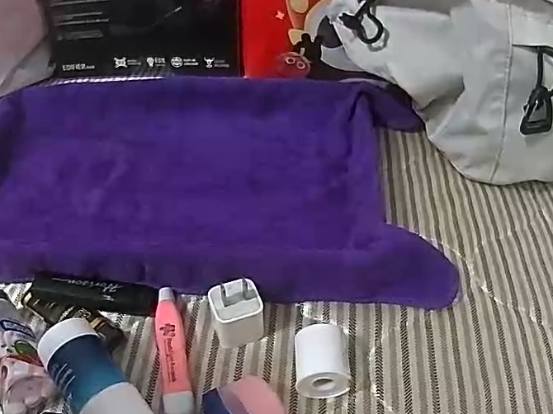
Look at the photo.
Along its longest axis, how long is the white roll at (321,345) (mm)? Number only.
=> 40
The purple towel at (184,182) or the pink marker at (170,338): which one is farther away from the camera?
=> purple towel
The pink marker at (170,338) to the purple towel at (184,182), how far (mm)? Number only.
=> 142
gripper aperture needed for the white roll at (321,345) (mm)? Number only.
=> 27
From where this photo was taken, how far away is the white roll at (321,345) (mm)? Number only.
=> 259
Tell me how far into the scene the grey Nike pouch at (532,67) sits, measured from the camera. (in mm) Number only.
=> 311
